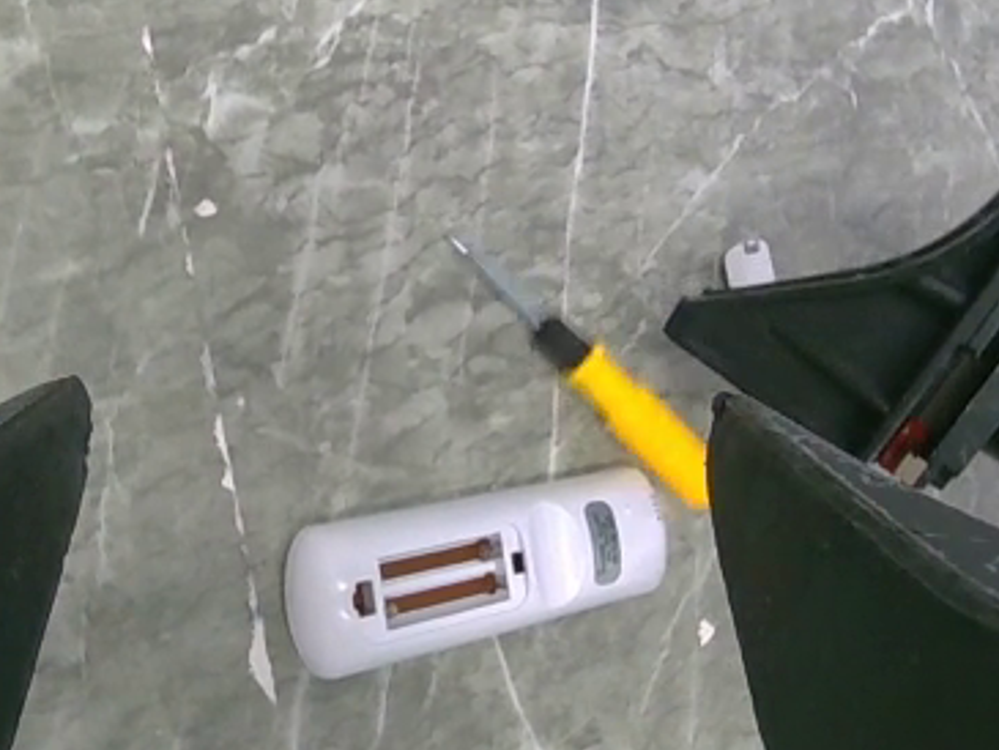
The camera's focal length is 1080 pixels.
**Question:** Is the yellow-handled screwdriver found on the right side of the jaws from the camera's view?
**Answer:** yep

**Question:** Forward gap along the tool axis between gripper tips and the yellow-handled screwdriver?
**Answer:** 0.134 m

